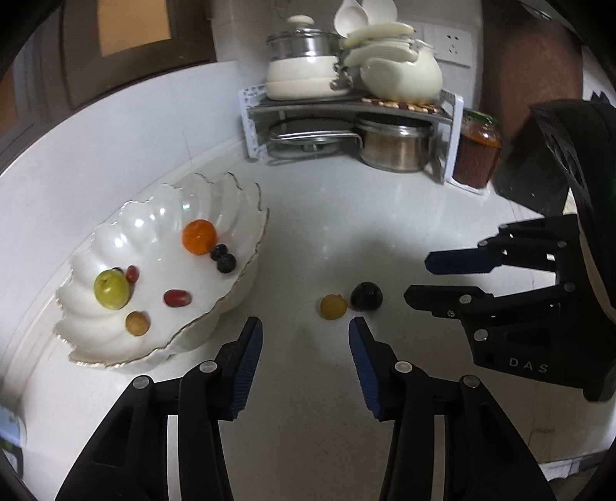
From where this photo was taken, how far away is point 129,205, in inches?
Maybe 11 in.
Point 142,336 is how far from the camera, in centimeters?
It's roughly 19 cm from the lens.
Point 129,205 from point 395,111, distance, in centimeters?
My estimate is 44 cm.
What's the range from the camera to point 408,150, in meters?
It's about 0.36 m away.
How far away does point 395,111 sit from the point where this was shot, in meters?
Somewhere near 0.30 m.
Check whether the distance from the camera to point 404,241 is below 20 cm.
No
